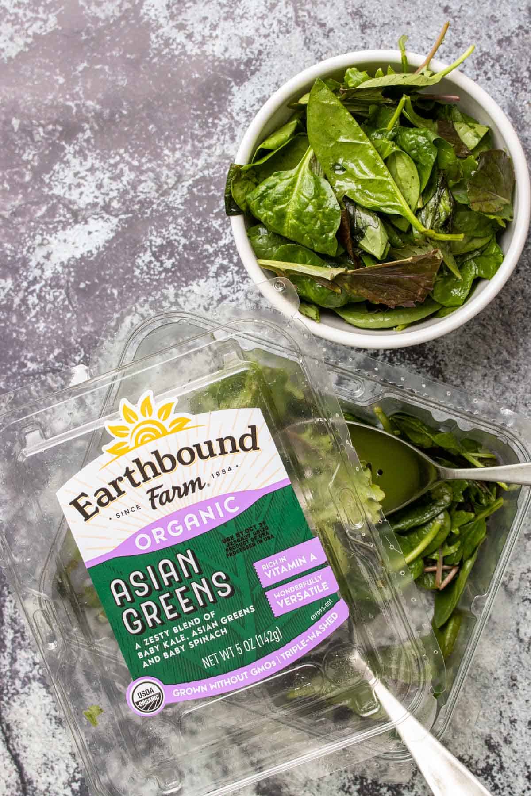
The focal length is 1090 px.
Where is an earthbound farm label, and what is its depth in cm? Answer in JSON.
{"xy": [198, 552], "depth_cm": 49.5}
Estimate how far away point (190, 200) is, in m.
0.593
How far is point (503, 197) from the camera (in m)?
0.515
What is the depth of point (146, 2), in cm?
59.4
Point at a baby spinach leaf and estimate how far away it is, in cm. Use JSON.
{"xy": [352, 158], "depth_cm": 51.2}
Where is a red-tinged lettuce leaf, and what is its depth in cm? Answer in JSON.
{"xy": [372, 278], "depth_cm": 51.6}
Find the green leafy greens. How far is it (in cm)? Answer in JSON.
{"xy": [378, 197], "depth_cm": 50.9}
